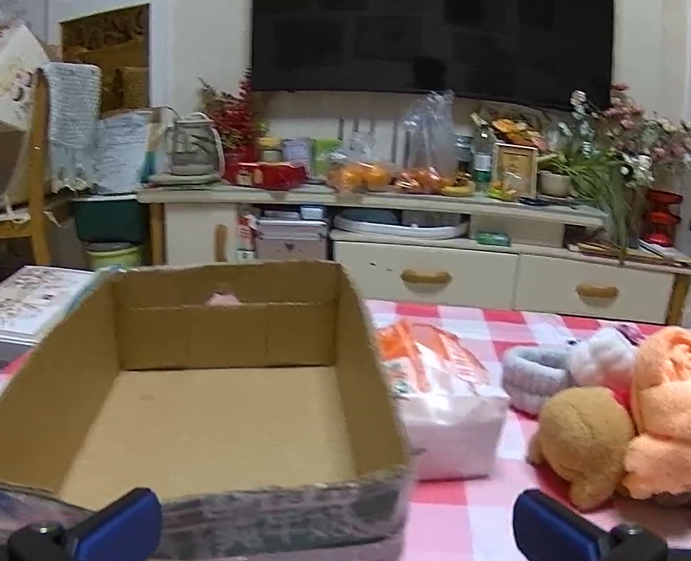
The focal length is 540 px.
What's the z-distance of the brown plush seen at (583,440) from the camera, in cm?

around 31.9 cm

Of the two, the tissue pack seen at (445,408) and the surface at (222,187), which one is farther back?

the surface at (222,187)

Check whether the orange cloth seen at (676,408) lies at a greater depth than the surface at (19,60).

no

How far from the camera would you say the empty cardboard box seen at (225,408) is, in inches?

around 16.8 in

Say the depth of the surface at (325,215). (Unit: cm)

around 157.2 cm

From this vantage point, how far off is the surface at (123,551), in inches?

around 4.2 in

